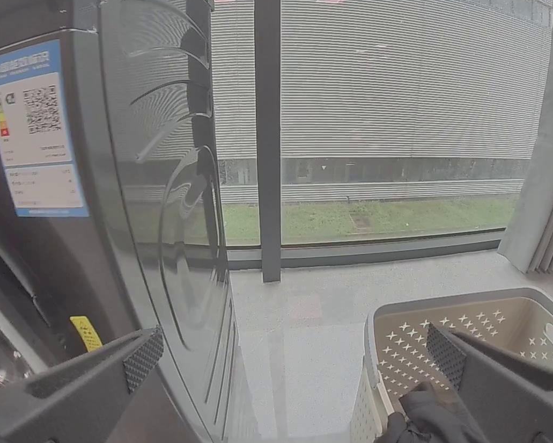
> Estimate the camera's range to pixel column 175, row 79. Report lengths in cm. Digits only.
27.7
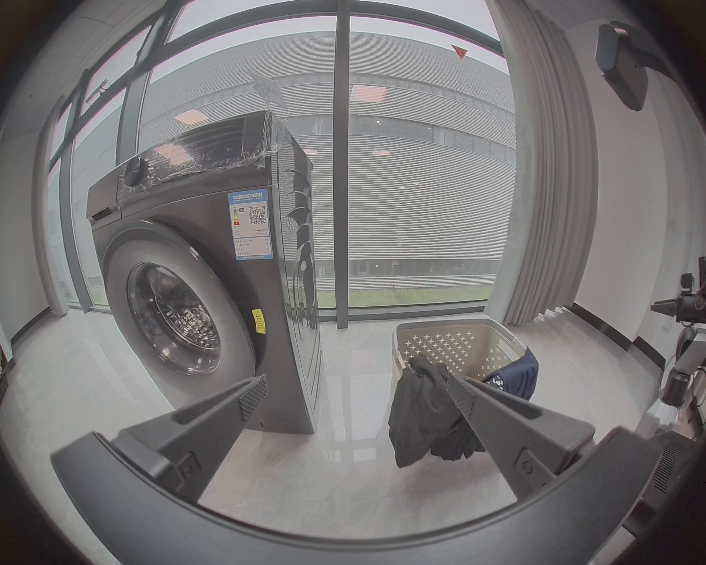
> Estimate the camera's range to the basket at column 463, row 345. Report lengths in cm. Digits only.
59.4
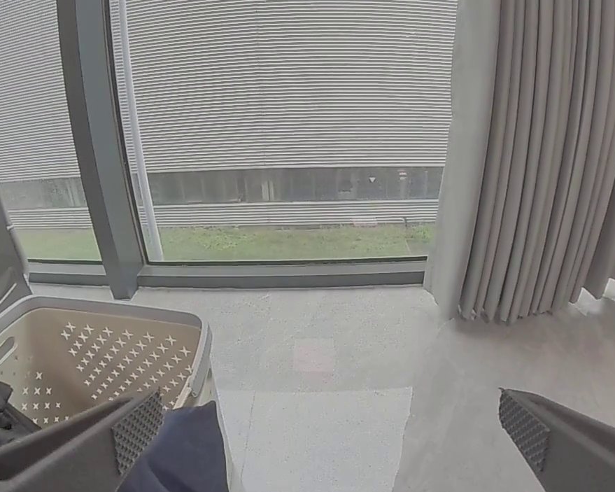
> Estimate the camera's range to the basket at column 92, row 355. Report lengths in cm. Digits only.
60.0
